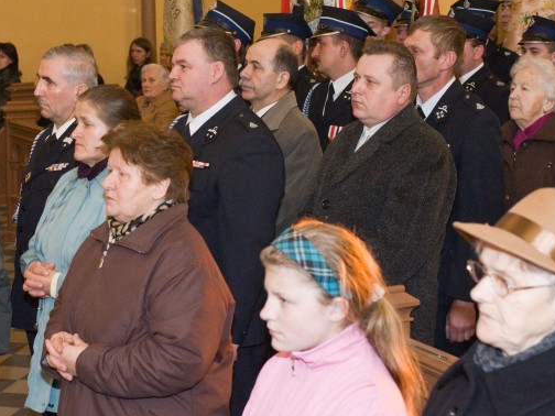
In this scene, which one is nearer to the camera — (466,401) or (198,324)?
(466,401)

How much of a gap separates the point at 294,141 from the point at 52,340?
187 cm

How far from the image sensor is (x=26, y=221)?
399cm

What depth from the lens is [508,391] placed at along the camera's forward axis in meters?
1.93

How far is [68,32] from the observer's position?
12657 mm

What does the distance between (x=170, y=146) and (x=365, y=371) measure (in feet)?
3.07

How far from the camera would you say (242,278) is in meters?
3.72

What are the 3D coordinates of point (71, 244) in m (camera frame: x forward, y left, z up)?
(3.48, 0.68, -0.12)

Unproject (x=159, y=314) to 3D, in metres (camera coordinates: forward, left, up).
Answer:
(2.81, 0.31, -0.28)

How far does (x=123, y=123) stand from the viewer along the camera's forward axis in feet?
10.5

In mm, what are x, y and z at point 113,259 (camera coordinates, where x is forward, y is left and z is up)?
(2909, 449, -141)

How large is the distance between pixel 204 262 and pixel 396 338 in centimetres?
64

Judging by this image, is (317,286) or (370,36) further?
(370,36)

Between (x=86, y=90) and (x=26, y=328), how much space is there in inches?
35.5

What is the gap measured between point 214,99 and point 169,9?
3.46m

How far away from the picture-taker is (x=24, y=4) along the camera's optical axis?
12.5 m

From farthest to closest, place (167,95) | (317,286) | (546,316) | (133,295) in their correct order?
(167,95), (133,295), (317,286), (546,316)

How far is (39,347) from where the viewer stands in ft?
11.4

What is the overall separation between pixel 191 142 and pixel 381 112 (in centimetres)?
71

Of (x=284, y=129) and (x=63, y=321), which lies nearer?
(x=63, y=321)

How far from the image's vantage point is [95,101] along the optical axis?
11.6ft

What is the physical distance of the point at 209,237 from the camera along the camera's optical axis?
380 cm

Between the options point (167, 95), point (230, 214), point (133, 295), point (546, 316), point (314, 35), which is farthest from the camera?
point (167, 95)
